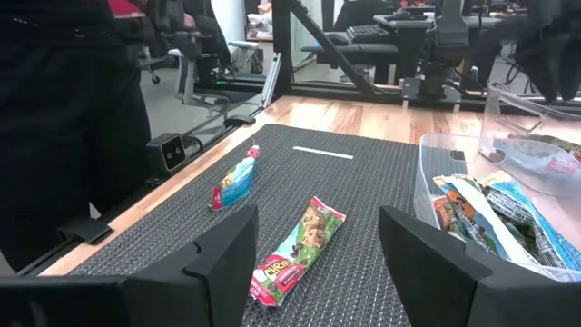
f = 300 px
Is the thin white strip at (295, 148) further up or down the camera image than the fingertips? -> Up
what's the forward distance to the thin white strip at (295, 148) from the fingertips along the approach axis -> 15.2in
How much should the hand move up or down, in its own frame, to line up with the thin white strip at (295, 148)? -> Down by 3.7in
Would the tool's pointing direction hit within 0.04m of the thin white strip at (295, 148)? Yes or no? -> No
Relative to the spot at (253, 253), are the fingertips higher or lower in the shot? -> Higher
